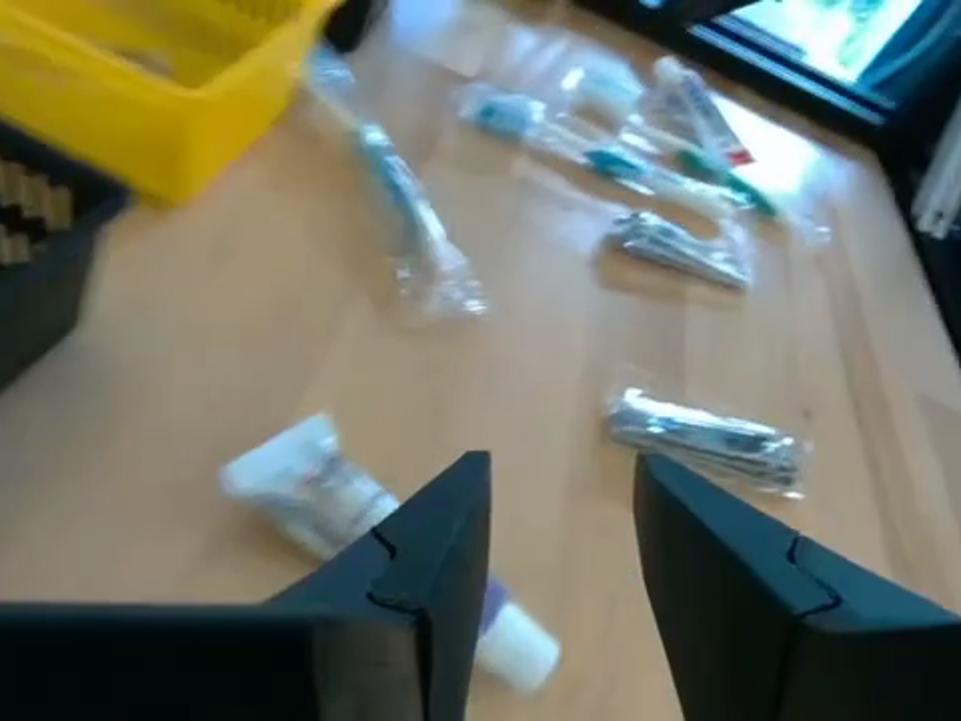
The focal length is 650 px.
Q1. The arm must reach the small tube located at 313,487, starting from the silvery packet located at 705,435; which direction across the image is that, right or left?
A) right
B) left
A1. B) left

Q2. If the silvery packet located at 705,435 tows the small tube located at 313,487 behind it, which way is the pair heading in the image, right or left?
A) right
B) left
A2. A) right

